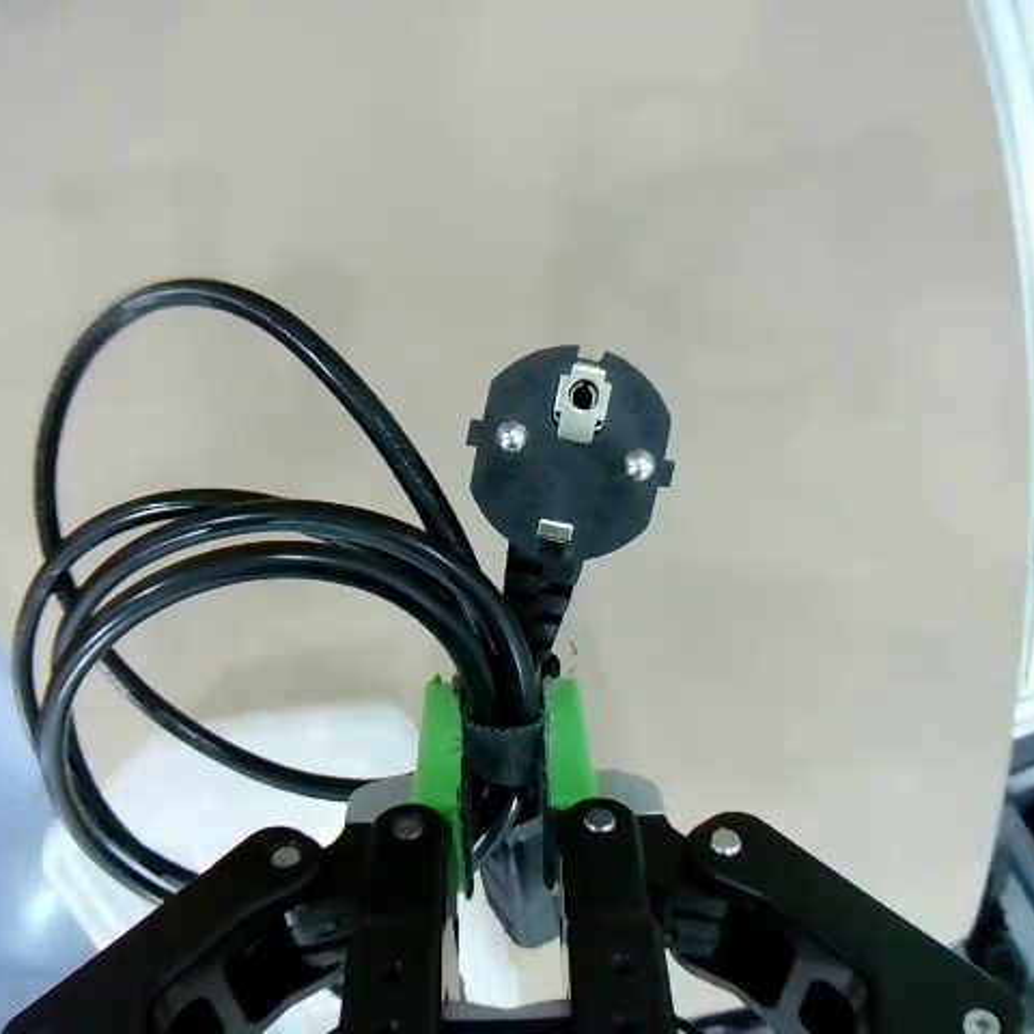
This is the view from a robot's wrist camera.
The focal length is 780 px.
[request] With the coil as the goal, is the required motion of the round two-pin plug to the left or to the right in the image?
[reply] left
[request] Is the round two-pin plug less than 63 millimeters in width? Write 1 for yes and 0 for no.
[reply] 1
